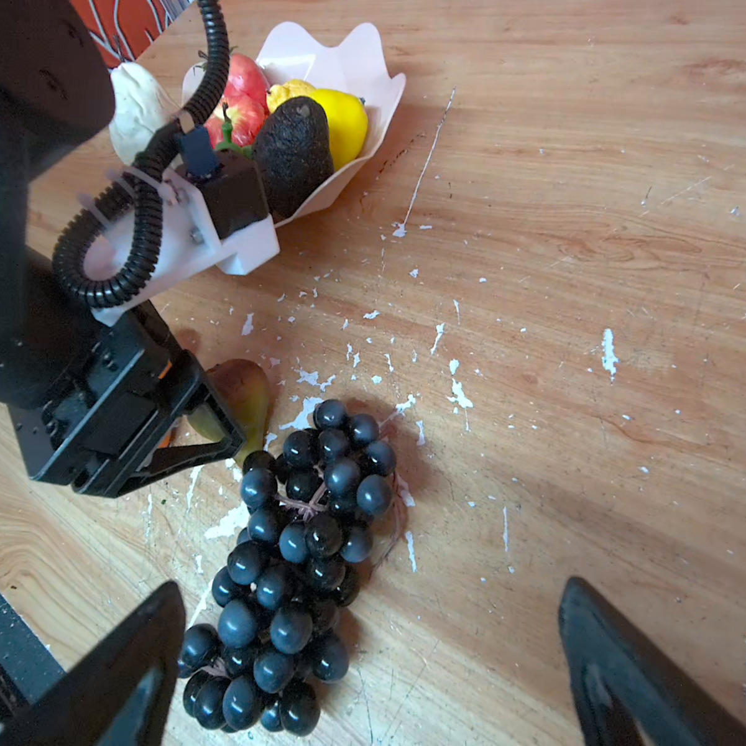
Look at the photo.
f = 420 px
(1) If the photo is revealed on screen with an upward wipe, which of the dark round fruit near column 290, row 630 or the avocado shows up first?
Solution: The dark round fruit.
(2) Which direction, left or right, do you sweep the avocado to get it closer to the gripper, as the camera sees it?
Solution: Right.
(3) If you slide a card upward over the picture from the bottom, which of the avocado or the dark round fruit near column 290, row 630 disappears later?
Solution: The avocado.
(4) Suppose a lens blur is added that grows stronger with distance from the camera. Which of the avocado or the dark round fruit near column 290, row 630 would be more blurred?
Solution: The avocado.
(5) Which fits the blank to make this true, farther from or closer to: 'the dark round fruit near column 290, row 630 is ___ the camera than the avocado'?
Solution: Closer to.
